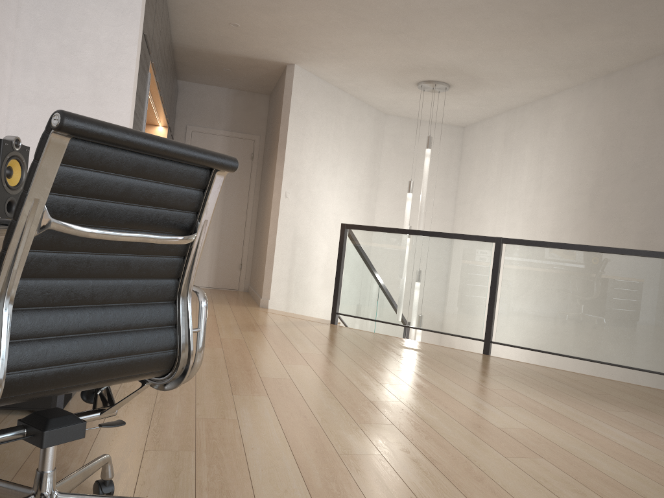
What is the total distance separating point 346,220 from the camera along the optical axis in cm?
758

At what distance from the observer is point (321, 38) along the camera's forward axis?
5410 mm

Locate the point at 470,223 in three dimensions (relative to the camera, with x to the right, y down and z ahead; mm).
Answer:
(1925, -356, 7998)

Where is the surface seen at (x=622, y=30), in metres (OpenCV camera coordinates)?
(2.27, -1.71, 4.49)

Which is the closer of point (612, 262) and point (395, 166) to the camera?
point (612, 262)

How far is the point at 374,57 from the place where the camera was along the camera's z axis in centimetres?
579

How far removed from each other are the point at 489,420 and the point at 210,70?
5.50m

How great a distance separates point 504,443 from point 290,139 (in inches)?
177

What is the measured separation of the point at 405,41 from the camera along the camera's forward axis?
17.2 feet

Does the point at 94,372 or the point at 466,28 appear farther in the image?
the point at 466,28

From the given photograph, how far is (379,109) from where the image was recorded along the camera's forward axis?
315 inches

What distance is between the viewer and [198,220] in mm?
1382

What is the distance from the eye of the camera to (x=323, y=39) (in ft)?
17.8

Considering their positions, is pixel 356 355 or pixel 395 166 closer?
pixel 356 355

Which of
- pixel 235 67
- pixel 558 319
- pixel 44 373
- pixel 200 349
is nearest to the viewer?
pixel 44 373

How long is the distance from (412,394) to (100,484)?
197 centimetres

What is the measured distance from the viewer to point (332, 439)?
7.80ft

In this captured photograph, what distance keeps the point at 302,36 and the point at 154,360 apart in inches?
182

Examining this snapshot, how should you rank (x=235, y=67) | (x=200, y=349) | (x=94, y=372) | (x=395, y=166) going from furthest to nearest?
(x=395, y=166)
(x=235, y=67)
(x=200, y=349)
(x=94, y=372)

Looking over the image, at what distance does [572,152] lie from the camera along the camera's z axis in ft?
19.5

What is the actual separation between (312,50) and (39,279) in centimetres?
510

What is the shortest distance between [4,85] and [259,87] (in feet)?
15.8

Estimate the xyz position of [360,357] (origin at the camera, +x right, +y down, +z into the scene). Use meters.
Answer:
(0.21, 0.79, 4.16)
